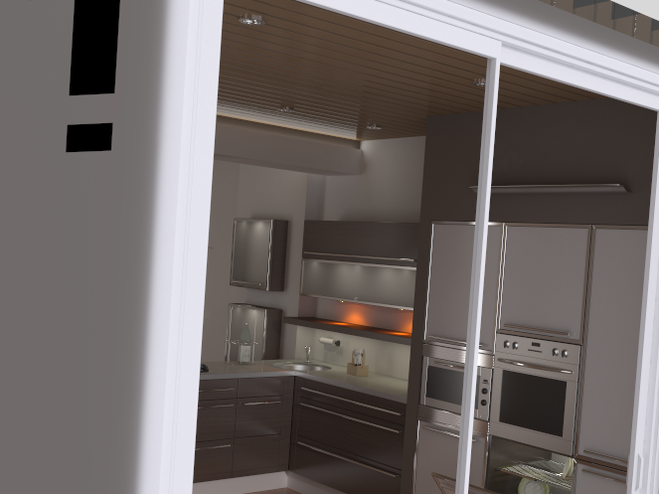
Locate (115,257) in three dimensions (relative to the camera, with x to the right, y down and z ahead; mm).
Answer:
(-495, 26, 2085)

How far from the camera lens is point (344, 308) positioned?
705 centimetres

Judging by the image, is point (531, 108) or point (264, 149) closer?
point (531, 108)

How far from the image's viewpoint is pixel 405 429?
18.2 feet

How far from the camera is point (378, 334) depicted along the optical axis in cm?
625

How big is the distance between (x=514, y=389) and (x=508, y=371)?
11 centimetres

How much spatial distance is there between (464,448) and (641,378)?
42.3 inches

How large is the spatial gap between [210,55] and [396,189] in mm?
4464

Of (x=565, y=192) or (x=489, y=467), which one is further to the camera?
(x=489, y=467)

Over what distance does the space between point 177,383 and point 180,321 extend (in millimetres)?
154

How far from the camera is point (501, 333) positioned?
4985mm

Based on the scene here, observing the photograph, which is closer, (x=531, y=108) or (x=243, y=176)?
(x=531, y=108)

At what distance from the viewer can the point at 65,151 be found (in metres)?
2.00

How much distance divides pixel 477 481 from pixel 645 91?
8.40ft

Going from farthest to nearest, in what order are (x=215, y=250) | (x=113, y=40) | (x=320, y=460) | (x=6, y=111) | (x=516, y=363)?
(x=215, y=250), (x=320, y=460), (x=516, y=363), (x=113, y=40), (x=6, y=111)

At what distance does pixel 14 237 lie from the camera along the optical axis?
76.5 inches

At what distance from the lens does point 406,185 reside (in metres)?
6.56

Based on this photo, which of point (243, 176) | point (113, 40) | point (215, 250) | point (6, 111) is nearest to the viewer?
point (6, 111)

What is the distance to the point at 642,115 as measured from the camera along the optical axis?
170 inches

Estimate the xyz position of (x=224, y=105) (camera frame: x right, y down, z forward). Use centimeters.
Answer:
(-68, -91, 579)

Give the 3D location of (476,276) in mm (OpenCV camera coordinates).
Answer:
(489, 99, 2905)

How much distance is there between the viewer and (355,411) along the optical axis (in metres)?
6.02

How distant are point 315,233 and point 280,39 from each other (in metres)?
3.15
